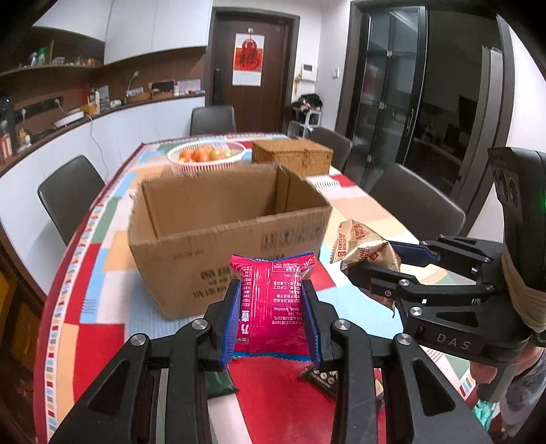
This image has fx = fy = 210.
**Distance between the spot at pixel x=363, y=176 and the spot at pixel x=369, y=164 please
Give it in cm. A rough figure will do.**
13 centimetres.

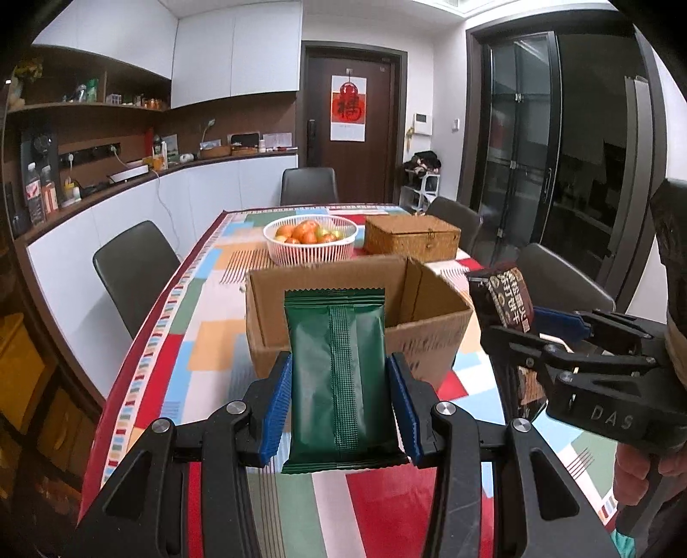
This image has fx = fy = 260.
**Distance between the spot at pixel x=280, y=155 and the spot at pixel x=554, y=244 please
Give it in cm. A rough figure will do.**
199 centimetres.

